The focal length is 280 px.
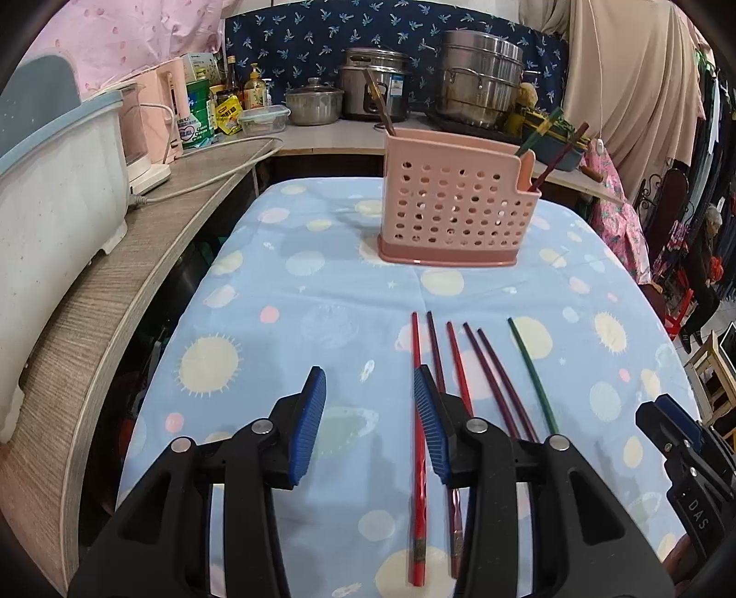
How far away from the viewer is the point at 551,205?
51.3 centimetres

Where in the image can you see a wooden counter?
[115,276]

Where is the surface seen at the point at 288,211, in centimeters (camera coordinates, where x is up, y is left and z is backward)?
(13.3, 12.4, -40.9)

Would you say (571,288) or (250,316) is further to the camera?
(571,288)

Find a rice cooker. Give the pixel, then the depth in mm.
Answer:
(356, 86), 694 mm

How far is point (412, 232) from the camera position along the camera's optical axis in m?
0.304

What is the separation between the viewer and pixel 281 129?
0.669 metres

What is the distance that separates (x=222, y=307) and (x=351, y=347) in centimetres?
14.4

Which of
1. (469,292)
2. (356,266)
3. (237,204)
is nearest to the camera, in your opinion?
(469,292)

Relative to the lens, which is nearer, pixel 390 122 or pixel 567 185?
pixel 390 122

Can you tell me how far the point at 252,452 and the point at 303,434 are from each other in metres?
0.019

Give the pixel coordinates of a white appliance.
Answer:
(51, 184)

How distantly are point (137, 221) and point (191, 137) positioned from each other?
0.452m

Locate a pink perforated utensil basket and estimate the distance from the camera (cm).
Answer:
(456,207), 28.1 cm

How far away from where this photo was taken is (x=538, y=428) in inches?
7.42

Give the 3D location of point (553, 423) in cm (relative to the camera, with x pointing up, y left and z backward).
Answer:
(-10.7, -15.8, -18.7)

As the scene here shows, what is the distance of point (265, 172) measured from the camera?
68.3cm

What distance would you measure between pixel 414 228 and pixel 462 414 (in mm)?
248

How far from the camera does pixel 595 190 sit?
61.8 centimetres

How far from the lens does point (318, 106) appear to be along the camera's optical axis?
68.5 centimetres

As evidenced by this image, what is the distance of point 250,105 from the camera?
75.4cm
